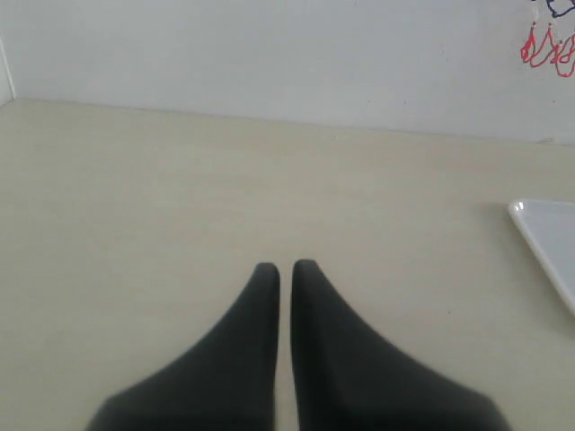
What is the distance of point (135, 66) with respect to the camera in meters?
0.660

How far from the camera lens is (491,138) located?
2.229ft

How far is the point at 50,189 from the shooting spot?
487 millimetres

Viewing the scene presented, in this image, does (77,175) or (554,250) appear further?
(77,175)

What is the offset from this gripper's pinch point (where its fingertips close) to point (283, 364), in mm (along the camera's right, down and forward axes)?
(-3, 88, 196)

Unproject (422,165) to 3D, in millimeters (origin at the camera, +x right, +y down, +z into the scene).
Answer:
(182, -40, 590)

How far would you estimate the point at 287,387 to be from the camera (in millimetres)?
300

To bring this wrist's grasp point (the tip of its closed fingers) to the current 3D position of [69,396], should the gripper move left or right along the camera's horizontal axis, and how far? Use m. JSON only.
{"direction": "left", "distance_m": 0.139}

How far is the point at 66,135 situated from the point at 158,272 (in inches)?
12.67

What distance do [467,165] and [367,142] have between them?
13.9 cm

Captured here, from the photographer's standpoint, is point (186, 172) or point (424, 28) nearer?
point (186, 172)

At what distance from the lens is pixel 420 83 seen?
64.1cm

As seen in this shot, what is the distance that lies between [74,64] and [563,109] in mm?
721

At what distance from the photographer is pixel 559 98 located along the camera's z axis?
2.089 feet

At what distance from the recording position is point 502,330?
0.352 metres

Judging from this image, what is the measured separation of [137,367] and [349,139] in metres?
0.441

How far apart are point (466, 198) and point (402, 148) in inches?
5.42

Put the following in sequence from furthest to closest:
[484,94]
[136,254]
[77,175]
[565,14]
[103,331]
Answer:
[484,94] > [565,14] > [77,175] > [136,254] > [103,331]

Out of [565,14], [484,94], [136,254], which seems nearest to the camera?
[136,254]

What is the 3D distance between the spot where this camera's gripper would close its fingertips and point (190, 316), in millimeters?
246

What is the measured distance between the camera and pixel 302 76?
0.649m

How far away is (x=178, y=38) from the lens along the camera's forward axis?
0.631m

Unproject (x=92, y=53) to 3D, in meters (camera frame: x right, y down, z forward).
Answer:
(-0.283, -0.208, 0.653)

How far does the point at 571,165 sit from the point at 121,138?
61.6cm

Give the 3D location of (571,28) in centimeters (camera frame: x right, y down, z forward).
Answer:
(37.4, -21.8, 58.2)

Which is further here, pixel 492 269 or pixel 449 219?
pixel 449 219

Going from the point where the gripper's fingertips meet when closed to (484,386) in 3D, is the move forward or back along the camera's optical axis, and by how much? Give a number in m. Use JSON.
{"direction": "forward", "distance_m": 0.188}
